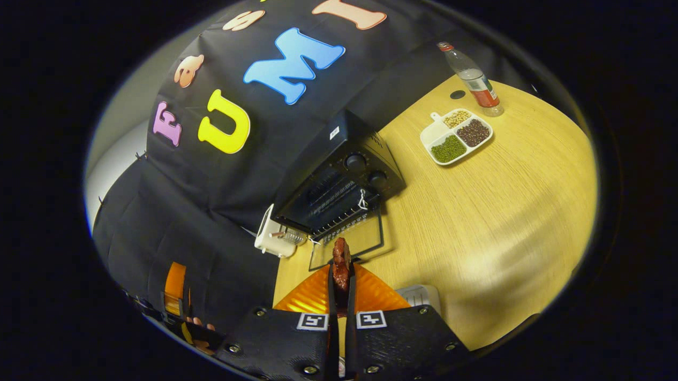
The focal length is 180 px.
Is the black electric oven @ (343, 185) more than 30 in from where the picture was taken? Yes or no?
No

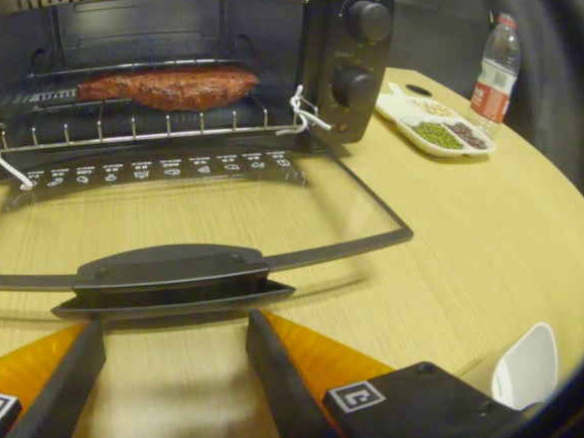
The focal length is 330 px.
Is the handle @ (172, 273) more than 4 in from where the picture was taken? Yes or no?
Yes

